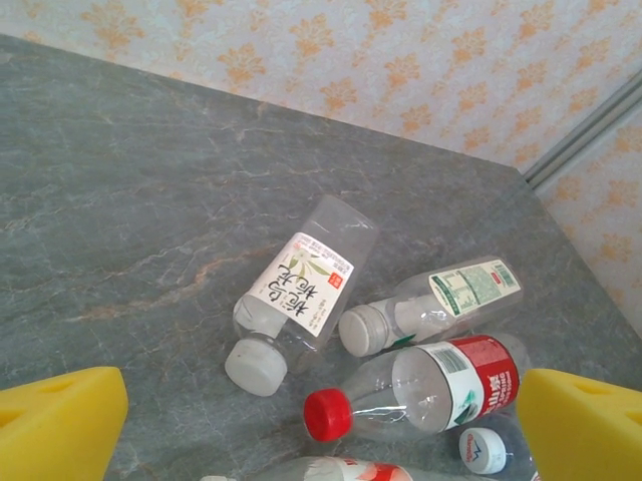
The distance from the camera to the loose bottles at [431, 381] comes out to 0.292 meters.
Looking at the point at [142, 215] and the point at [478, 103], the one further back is the point at [478, 103].
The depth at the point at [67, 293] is 0.269 meters.
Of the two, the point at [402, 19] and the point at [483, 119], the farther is the point at [483, 119].
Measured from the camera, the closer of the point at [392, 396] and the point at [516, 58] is the point at [392, 396].
